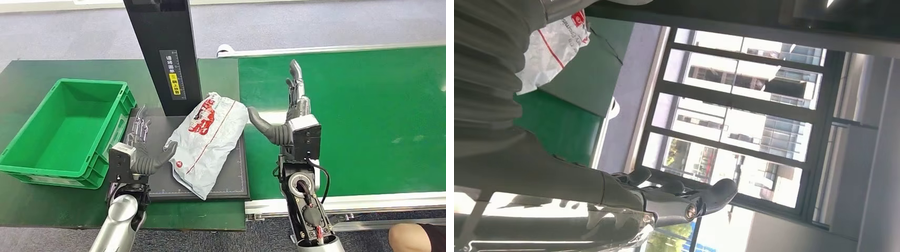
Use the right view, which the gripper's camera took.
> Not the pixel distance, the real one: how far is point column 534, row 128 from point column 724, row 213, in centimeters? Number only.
261.3
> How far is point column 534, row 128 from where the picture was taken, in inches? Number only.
22.2
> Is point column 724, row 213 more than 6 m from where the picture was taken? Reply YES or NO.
NO
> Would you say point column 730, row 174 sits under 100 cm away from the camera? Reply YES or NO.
NO
